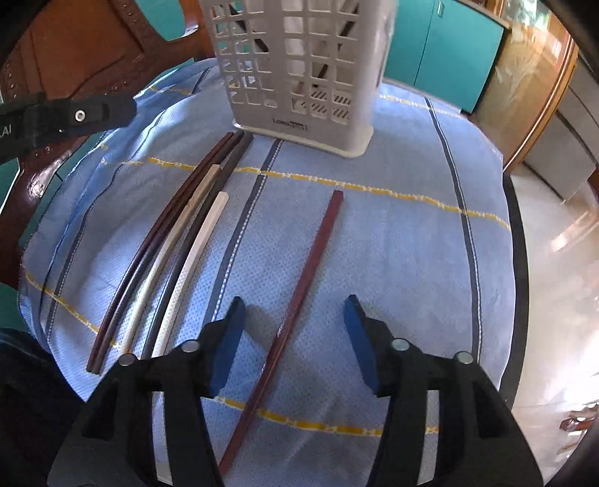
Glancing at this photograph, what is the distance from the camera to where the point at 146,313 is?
121 mm

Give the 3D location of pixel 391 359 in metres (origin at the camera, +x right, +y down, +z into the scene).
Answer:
(0.034, 0.041, 0.070)

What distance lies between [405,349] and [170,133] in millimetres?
267

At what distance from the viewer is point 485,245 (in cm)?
13.1

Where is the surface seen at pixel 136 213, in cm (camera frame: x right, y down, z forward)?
(-13.1, -2.5, 15.5)

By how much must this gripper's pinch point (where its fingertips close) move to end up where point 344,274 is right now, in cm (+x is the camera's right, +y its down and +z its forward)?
(2.7, -1.9, 0.1)

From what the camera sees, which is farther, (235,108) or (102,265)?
(235,108)

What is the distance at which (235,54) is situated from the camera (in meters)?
0.13

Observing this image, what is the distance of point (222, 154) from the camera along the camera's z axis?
0.596 feet

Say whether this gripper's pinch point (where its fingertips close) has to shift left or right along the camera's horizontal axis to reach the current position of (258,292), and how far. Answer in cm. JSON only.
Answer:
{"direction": "left", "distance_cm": 2.3}

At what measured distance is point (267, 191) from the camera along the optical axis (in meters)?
0.16

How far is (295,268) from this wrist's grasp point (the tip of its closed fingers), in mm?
23

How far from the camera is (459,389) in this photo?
0.156 ft

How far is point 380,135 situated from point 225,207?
155 millimetres

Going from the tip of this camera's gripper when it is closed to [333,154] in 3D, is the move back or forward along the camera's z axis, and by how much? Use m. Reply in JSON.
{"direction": "forward", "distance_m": 0.051}

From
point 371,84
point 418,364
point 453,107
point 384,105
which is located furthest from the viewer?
point 453,107

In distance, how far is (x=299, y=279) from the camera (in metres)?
0.13

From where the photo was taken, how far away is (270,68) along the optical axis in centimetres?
13.4

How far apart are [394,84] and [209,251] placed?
60.40 inches

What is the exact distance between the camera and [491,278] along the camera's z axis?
11.9 cm

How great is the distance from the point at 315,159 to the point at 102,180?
0.22 meters

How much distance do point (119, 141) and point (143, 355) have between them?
23.8 centimetres

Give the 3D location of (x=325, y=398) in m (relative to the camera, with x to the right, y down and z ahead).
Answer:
(0.015, 0.078, 0.098)

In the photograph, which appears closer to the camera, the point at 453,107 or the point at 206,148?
the point at 206,148

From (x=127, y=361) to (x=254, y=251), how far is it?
95mm

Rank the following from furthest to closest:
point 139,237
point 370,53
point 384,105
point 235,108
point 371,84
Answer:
point 384,105 → point 235,108 → point 139,237 → point 371,84 → point 370,53
